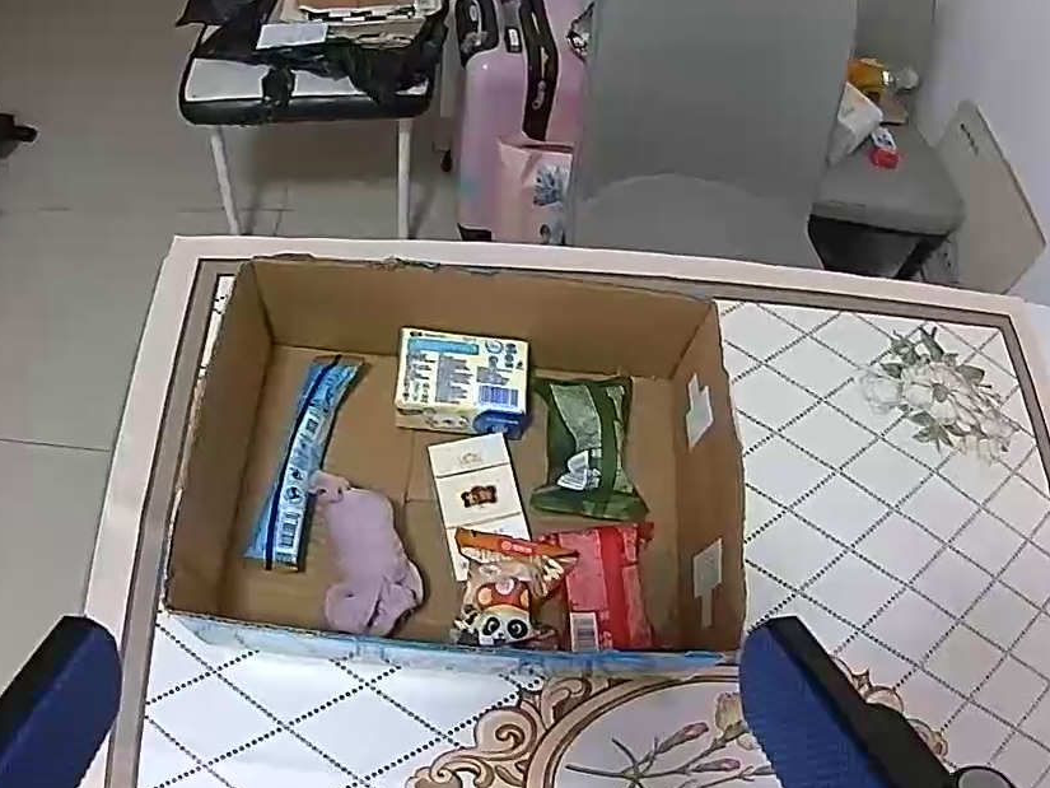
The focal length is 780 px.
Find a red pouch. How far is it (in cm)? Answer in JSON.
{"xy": [597, 584], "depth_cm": 49.8}
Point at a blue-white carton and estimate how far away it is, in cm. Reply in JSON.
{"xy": [461, 376], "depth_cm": 55.8}
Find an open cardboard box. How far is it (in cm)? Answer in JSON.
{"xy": [721, 422], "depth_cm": 49.8}
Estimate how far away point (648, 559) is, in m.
0.537
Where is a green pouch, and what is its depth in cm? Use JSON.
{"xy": [583, 448], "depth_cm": 53.7}
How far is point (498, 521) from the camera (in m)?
0.540
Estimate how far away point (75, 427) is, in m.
1.385
